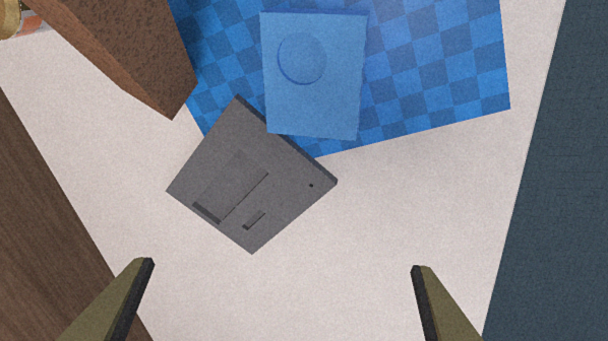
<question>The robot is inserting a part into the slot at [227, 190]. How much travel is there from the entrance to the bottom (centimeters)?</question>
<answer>1 centimetre</answer>
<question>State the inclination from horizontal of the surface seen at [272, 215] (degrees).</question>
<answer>0 deg</answer>
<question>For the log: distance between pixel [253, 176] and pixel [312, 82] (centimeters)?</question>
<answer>13 centimetres</answer>
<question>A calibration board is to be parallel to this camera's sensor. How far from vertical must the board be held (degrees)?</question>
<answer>56 deg</answer>
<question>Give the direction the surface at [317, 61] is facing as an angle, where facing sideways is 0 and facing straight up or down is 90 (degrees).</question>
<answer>90 deg</answer>
